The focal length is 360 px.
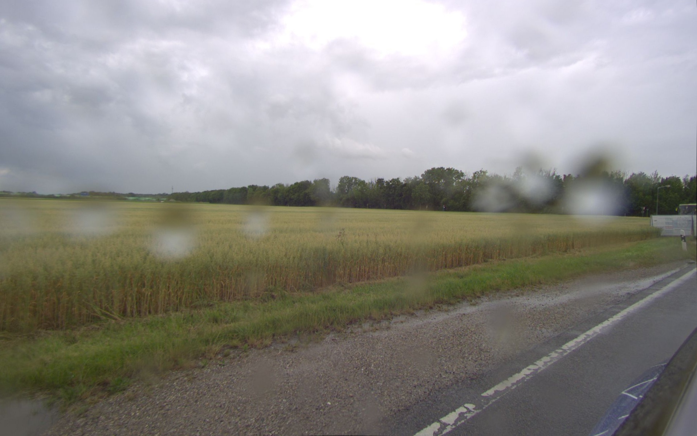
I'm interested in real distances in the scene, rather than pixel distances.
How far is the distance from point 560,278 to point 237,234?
8201 millimetres

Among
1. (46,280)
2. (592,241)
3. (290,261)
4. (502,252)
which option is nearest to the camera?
(46,280)

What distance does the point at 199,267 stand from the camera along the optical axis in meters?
6.53

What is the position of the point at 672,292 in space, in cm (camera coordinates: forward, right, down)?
(695, 635, 146)

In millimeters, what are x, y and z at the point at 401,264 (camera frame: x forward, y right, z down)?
(10005, 1606, 1358)

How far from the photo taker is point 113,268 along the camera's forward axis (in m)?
5.81

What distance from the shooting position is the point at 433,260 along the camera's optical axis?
11028 millimetres

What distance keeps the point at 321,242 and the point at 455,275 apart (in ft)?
11.8

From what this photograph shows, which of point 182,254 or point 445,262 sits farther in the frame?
point 445,262

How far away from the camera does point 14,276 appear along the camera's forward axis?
17.5ft

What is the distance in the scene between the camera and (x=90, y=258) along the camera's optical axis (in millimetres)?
6174

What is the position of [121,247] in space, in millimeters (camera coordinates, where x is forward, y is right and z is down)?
(6938, -4272, 619)

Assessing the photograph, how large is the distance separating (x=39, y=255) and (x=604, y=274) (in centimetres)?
1202

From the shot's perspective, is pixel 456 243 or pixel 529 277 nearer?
pixel 529 277

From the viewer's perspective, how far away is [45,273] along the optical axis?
17.7 feet

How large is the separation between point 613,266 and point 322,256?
27.3ft

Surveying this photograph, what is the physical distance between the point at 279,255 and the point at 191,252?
177 centimetres

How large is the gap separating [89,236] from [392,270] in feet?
25.5

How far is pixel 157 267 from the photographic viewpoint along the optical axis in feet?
21.2

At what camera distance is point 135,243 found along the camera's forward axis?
7.33 metres

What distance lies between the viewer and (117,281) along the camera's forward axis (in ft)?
18.9

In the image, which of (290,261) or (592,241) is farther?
(592,241)

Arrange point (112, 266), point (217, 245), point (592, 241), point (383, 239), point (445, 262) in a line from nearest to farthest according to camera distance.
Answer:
point (112, 266) → point (217, 245) → point (383, 239) → point (445, 262) → point (592, 241)
